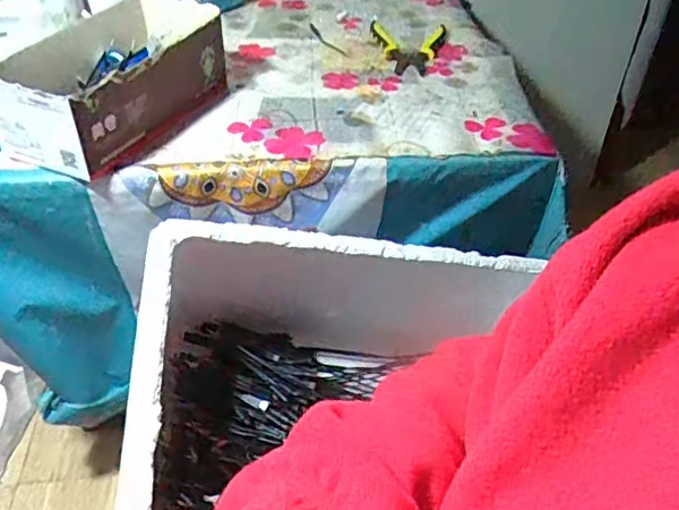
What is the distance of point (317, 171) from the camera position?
695mm

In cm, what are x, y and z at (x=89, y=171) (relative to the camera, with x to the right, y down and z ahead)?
(-25.4, -8.5, 65.1)

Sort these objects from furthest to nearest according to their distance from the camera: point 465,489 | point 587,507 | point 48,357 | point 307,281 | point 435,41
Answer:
point 435,41 → point 48,357 → point 307,281 → point 465,489 → point 587,507

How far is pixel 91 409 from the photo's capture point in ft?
2.841

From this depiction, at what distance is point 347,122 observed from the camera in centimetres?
74.6

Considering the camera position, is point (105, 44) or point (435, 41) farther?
point (435, 41)

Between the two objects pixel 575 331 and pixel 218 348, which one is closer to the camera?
pixel 575 331

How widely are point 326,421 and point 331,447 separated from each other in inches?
0.84

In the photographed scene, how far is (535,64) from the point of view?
98.0 centimetres

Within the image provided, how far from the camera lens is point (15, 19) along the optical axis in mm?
785

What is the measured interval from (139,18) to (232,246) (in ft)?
1.064

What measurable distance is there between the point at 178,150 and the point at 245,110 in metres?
0.103

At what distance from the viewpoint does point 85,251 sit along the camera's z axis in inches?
29.55

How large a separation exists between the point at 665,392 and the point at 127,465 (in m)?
0.417

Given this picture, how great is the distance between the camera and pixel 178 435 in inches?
24.50

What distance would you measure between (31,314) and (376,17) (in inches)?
24.94

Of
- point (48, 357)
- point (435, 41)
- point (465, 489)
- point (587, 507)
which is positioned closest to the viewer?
point (587, 507)

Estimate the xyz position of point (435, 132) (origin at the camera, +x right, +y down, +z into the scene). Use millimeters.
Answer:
(112, -143, 741)

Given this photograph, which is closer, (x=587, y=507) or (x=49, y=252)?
(x=587, y=507)

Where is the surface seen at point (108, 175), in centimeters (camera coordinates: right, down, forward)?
(-24.0, -8.3, 66.2)

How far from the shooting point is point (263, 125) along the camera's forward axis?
2.429 feet

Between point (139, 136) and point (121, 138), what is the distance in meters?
0.025

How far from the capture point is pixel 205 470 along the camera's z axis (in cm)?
60.0
